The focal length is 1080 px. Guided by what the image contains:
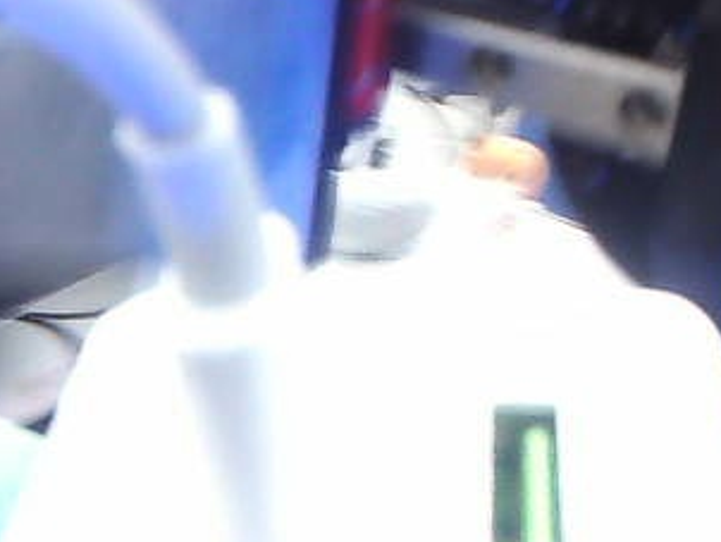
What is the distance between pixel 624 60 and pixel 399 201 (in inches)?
18.74

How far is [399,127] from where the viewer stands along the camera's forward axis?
31.58 inches

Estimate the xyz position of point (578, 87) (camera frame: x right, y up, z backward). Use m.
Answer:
(0.025, 0.022, -0.124)

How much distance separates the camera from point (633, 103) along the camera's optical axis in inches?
4.75

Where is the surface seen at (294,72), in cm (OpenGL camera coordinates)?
(-0.7, 2.3, -12.5)

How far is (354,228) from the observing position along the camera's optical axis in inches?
23.64

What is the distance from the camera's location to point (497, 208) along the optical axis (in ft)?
2.36

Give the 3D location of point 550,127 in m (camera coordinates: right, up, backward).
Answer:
(0.023, 0.017, -0.128)

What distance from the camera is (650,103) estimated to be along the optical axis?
0.12m

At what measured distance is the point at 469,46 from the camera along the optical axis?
131mm

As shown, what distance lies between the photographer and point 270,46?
118 millimetres

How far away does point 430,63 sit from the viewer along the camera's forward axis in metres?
0.14

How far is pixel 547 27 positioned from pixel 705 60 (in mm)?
28

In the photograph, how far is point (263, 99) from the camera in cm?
12.1
